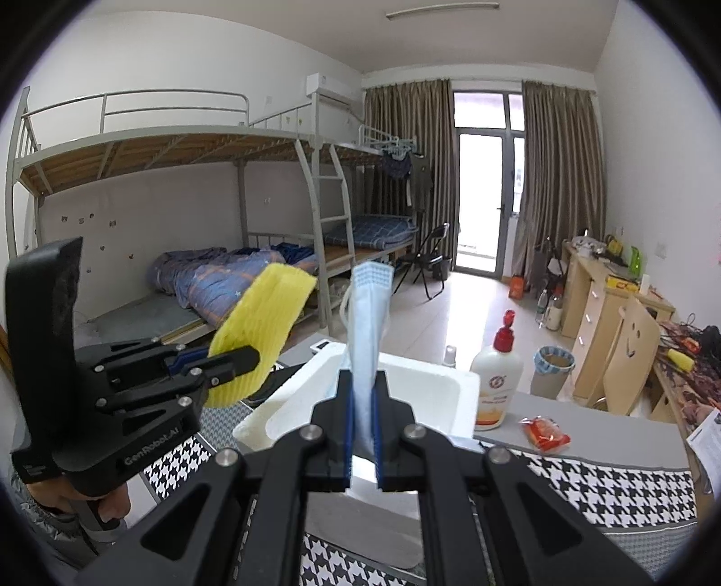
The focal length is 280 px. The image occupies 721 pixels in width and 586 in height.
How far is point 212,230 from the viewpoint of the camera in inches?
84.32

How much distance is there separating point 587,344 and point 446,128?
120.41 inches

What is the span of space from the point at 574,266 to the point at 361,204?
9.964ft

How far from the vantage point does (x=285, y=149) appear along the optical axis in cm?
192.2

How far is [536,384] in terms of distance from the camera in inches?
51.53

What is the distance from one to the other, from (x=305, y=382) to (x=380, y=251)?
2.73m

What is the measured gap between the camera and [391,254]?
10.631ft

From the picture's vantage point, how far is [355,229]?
3287mm

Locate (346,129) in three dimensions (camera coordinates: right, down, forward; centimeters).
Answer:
(-20.5, -245.2, 325.0)

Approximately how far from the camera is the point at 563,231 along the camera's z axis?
253.6 centimetres

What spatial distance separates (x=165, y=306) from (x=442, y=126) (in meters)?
3.62

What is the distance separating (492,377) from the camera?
324 mm

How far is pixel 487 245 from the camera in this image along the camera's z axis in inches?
132.40

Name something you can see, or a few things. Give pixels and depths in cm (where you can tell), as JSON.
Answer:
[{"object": "houndstooth cloth", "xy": [608, 487]}, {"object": "yellow sleeve", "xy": [261, 324], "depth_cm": 15.8}, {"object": "lotion bottle", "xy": [498, 374], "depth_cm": 31.9}, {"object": "folded light-blue face mask", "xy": [367, 329]}]

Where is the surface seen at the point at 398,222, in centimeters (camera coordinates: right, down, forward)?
(47.0, -106.5, 334.8)

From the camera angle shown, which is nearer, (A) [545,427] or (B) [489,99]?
(A) [545,427]

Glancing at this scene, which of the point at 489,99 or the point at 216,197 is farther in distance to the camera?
the point at 489,99

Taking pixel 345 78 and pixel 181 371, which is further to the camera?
pixel 345 78
